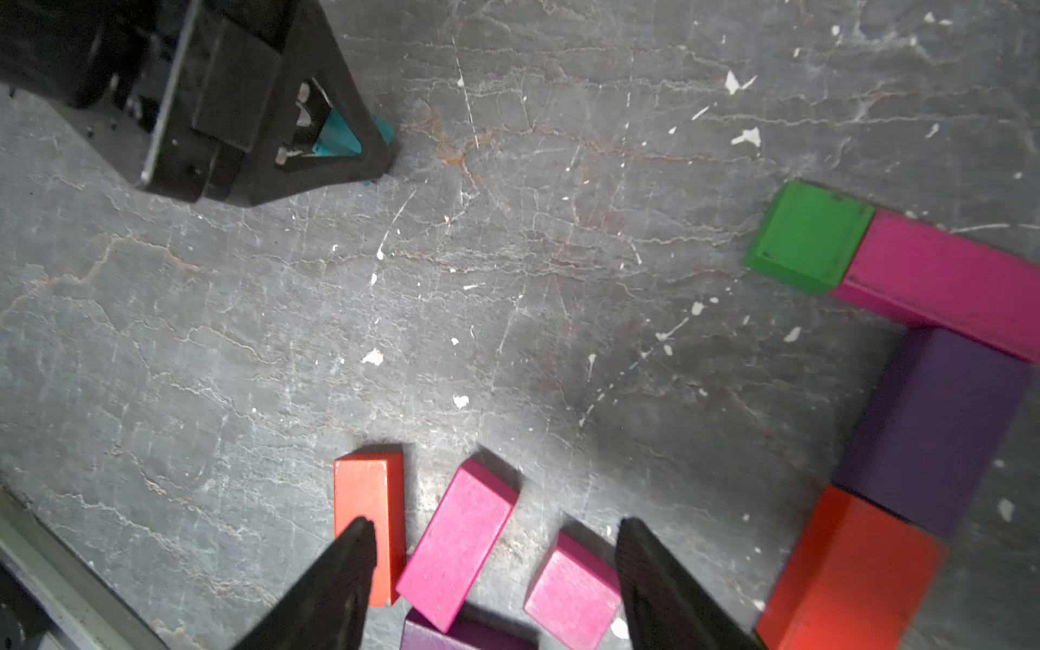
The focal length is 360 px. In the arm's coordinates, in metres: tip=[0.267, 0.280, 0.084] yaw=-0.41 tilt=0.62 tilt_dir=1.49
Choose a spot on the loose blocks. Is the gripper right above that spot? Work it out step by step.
Loose blocks: at (455, 540)
Spot straight below the gripper: (538, 465)
Error right in the image ≈ -0.034 m
Error up in the image ≈ -0.029 m
Image right, in the arm's axes = (cos(yaw), sin(yaw)) = (cos(-0.41), sin(-0.41)) = (0.917, -0.399)
Image up, in the arm's axes = (-sin(yaw), cos(yaw)) = (0.399, 0.917)
Move = error right * image right + error up * image up = -0.034 * (0.917, -0.399) + (-0.029) * (0.399, 0.917) = (-0.043, -0.013) m
Target = tip + move = (0.267, 0.280) + (-0.043, -0.013) = (0.224, 0.267) m
Length of the move = sqrt((-0.043)^2 + (-0.013)^2) = 0.045 m
Lined up (within 0.02 m)? 0.045 >= 0.02, so no
